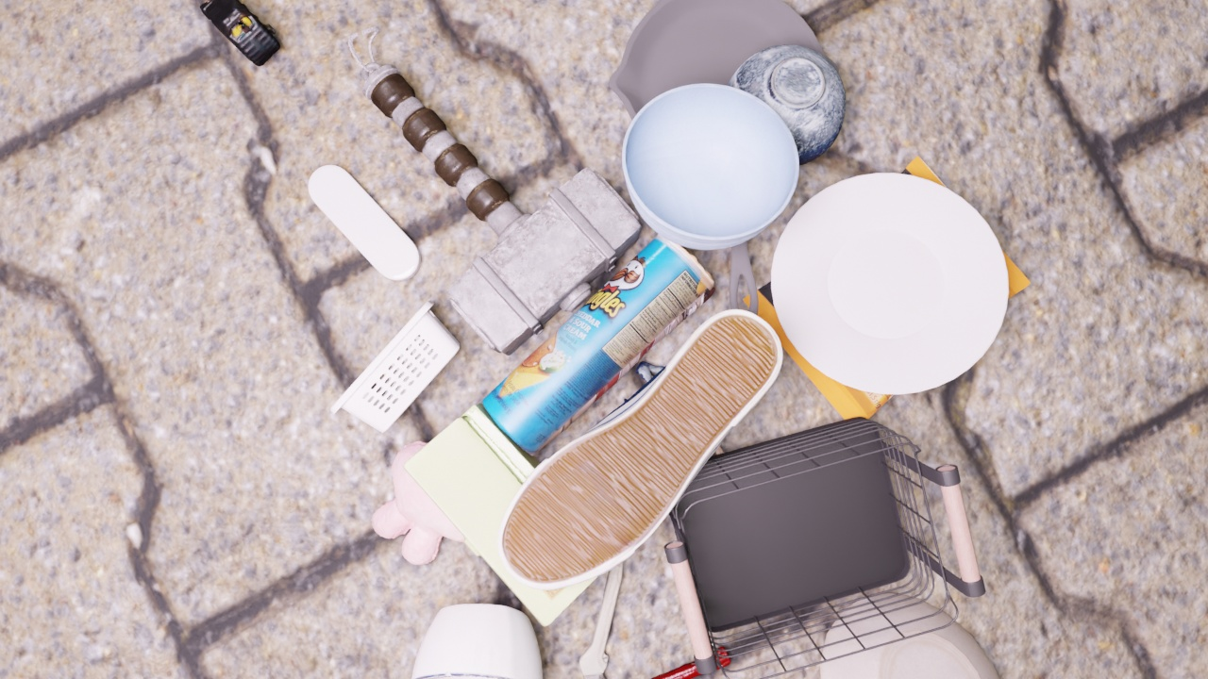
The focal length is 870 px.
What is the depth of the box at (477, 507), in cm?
76.7
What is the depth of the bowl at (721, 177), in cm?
75.7
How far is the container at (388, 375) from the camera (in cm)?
79.1
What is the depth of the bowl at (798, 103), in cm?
78.3
